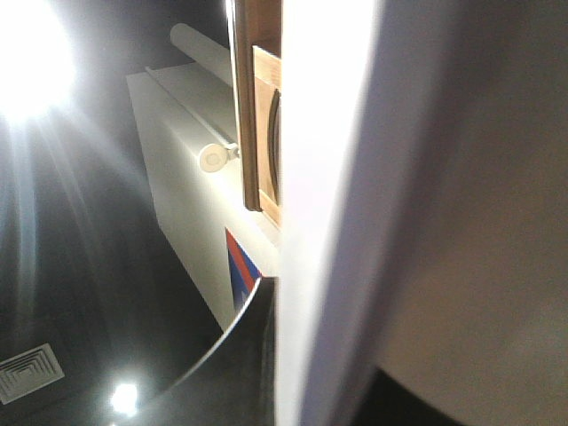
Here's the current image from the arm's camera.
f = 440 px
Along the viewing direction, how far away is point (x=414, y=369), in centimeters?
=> 8.8 centimeters, roughly.
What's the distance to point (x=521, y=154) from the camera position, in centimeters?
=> 9.4 centimeters from the camera.
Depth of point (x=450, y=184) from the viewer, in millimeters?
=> It's roughly 89 millimeters from the lens.
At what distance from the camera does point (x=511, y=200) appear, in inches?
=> 4.0 inches or so.
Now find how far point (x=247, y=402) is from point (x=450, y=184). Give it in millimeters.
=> Roughly 57 millimeters.
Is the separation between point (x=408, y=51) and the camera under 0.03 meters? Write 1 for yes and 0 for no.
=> 0
